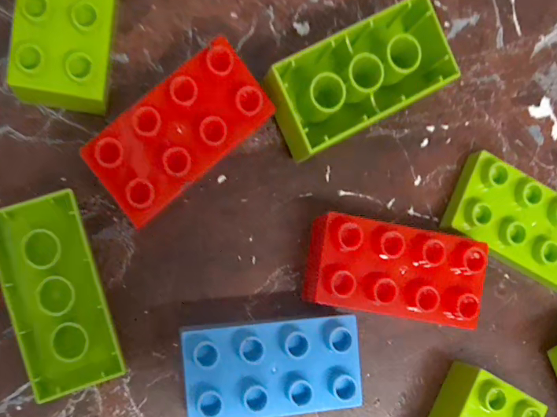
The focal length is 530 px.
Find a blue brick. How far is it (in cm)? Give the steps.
Pixel: (270, 368)
Opposite edges: (184, 379), (360, 362)
Span in the image = sqrt((360 - 184)^2 + (379 - 362)^2) = 177 px
Real span ≈ 6.4 cm
Depth = focal length * real span / span in the image = 530 * 6.4 / 177 = 19.2 cm
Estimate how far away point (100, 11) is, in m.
0.176
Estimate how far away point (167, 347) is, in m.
0.202
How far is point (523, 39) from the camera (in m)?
0.221
